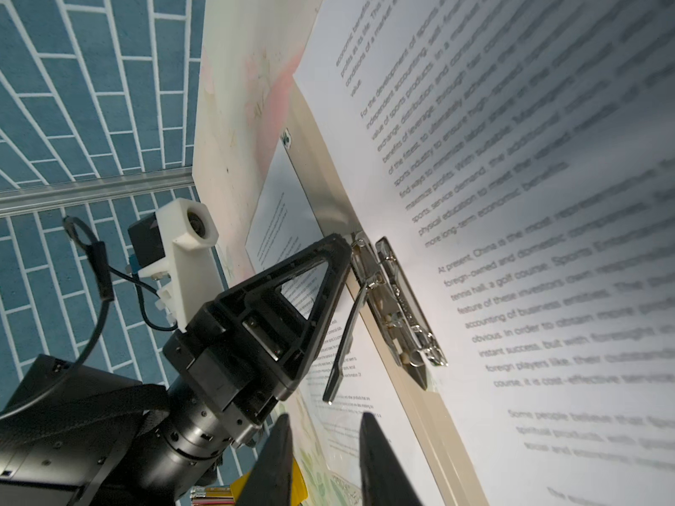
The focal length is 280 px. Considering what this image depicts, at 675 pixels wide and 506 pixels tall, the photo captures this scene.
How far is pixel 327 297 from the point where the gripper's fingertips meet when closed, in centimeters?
7.4

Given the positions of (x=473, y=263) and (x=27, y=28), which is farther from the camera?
(x=27, y=28)

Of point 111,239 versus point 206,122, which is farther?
point 111,239

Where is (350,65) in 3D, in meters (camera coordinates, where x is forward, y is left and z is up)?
(0.155, -0.006, 0.092)

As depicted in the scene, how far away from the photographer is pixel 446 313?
0.143 metres

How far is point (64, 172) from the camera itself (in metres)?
0.497

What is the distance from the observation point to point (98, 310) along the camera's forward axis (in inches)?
20.62

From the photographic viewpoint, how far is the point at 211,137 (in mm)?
409

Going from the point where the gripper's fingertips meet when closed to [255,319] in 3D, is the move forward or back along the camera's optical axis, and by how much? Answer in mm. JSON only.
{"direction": "forward", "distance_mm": 61}

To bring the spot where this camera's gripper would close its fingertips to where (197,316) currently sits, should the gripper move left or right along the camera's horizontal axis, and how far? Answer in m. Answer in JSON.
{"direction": "left", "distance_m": 0.066}

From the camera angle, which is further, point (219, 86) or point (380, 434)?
point (219, 86)

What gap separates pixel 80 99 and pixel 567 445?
1.914ft

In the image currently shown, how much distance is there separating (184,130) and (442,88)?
0.547 m

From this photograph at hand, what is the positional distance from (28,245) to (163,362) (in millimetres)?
318

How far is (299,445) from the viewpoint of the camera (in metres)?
0.455

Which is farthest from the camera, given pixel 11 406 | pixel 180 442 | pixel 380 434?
pixel 180 442

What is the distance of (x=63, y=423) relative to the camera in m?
0.128

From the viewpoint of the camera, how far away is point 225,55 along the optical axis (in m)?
0.297

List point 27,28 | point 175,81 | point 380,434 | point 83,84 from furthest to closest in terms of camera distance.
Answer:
1. point 175,81
2. point 83,84
3. point 27,28
4. point 380,434

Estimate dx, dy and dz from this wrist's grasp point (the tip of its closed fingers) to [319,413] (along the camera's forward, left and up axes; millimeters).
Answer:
(240, 16, -125)

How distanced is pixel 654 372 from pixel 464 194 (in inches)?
3.00

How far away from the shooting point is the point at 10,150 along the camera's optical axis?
0.406 m

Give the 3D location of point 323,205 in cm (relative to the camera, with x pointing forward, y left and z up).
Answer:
(20.9, 1.1, 3.2)

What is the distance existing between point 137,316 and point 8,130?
33.8 centimetres

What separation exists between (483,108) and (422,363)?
0.403ft

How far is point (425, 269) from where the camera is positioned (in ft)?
0.483

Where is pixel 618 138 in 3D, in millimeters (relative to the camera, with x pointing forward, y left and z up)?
(83, -76, 29)
